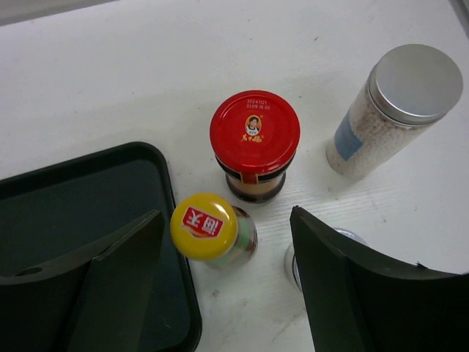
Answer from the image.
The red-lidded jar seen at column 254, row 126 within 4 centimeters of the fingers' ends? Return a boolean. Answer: false
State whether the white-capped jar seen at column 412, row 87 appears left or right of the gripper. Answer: Right, as far as I can tell.
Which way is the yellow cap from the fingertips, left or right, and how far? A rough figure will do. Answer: About 1 centimeter to the left, I think.
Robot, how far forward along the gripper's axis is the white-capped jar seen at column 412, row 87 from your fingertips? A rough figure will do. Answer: 9 centimeters more.
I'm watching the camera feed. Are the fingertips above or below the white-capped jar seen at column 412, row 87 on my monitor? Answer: The fingertips appear below the white-capped jar seen at column 412, row 87 in the image.
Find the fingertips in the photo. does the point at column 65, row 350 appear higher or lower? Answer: In the photo, the point at column 65, row 350 appears lower than the fingertips.
